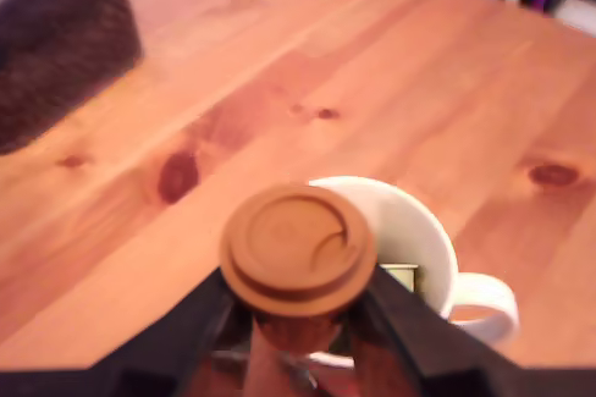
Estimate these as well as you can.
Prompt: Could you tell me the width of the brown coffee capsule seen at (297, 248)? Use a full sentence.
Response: The span of the brown coffee capsule seen at (297, 248) from edge to edge is 1.2 in.

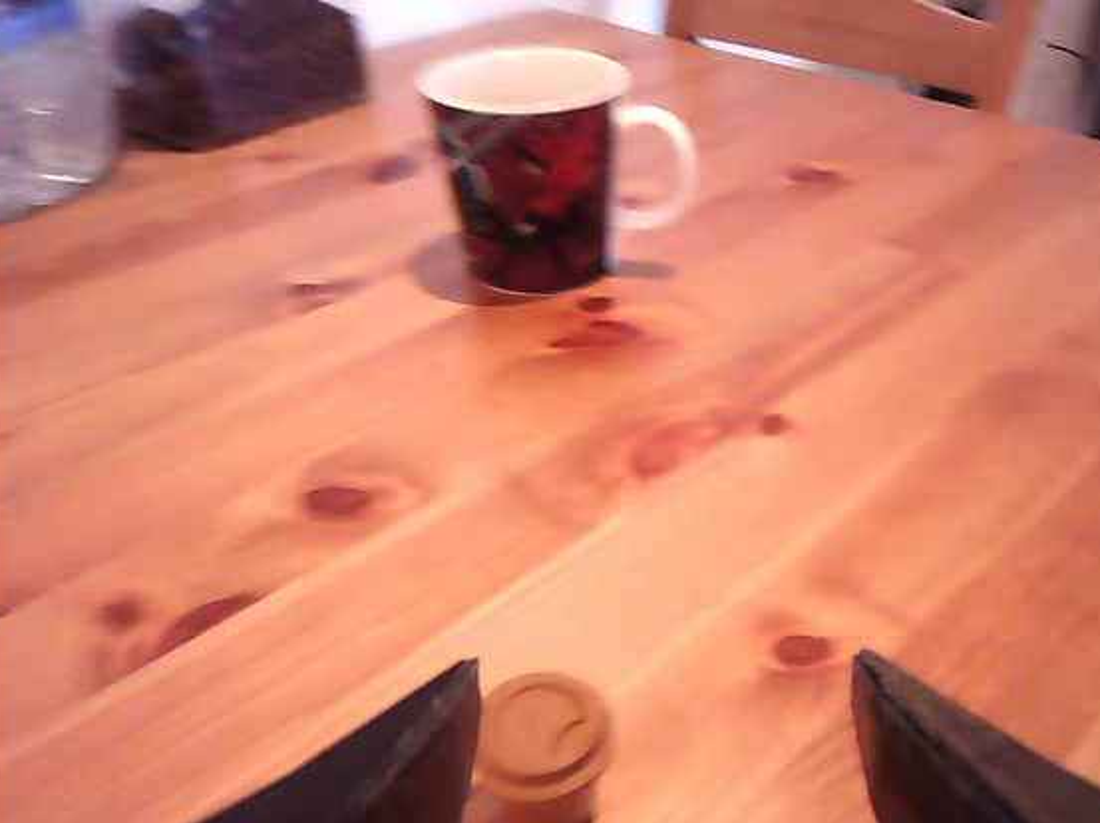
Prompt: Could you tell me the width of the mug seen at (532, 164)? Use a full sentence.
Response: The span of the mug seen at (532, 164) from edge to edge is 3.8 in.

